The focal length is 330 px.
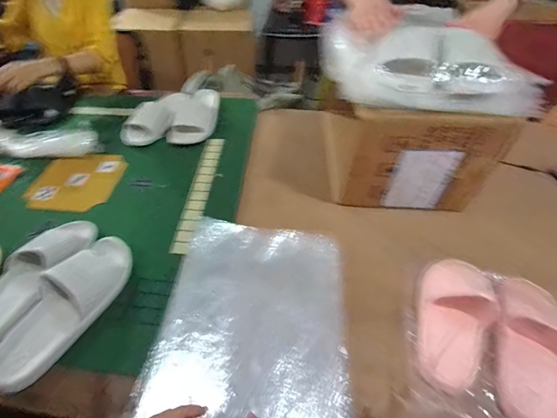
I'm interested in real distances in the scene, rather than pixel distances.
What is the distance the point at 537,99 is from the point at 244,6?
1.959m

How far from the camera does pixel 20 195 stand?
0.724 metres

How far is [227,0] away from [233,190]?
1.695 meters

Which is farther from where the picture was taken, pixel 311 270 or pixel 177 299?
pixel 311 270

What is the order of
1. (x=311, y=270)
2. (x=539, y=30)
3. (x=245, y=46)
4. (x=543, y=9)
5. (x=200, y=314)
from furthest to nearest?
(x=245, y=46), (x=543, y=9), (x=539, y=30), (x=311, y=270), (x=200, y=314)

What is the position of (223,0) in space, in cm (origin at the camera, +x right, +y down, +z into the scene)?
(-34.5, -126.3, 194.6)

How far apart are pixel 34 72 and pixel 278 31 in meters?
1.560

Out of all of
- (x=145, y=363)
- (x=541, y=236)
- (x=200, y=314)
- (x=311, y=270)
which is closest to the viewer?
(x=145, y=363)

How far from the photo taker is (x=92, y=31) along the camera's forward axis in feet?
3.203

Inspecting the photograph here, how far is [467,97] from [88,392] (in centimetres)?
78.5

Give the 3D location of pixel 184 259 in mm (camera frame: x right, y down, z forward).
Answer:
(-184, 97, 612)

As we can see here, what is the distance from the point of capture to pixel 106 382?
1.595ft

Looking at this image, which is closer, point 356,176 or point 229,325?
point 229,325

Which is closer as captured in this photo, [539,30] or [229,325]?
[229,325]

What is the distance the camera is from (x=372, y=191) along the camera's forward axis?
0.709 meters

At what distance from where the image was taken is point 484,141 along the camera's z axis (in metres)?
0.636

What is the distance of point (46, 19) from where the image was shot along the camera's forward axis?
1.037 meters

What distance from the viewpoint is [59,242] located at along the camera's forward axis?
1.898 feet

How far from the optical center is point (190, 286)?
1.912 ft

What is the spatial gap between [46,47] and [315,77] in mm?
996

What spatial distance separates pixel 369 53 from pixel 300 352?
0.572 metres

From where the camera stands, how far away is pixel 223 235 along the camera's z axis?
660mm

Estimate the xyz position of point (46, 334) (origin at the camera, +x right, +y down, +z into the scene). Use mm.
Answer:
(-376, 203, 489)
